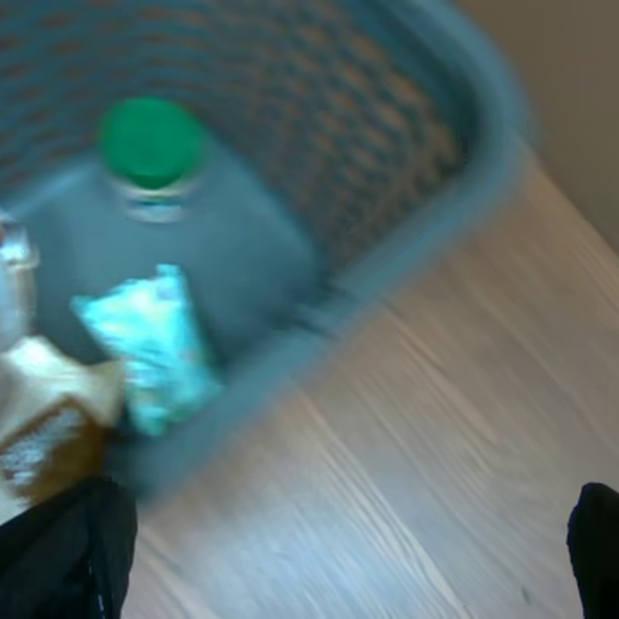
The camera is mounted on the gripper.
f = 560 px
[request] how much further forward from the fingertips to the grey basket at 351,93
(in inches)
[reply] 12.1 in.
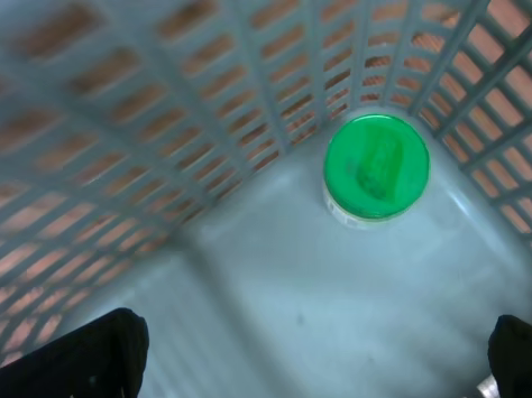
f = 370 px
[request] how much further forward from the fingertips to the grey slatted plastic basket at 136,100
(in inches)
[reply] 3.3 in.
